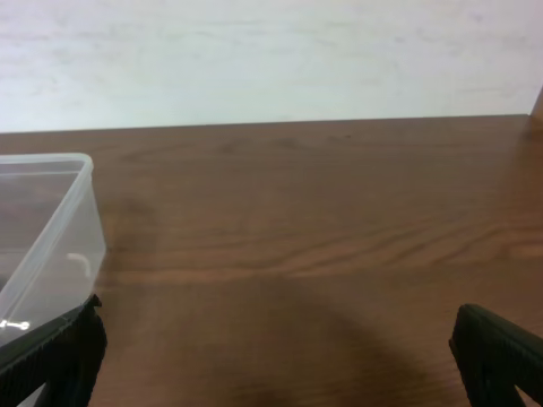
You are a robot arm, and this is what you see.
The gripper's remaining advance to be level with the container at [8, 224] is 225 millimeters.
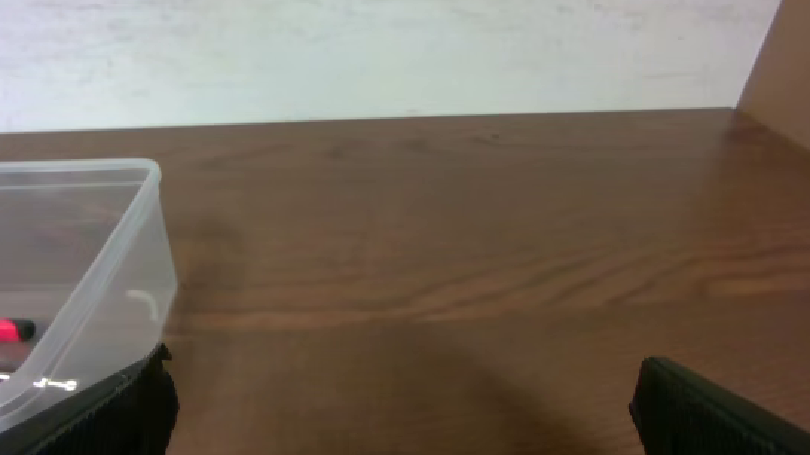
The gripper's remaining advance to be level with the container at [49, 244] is 223 millimeters.
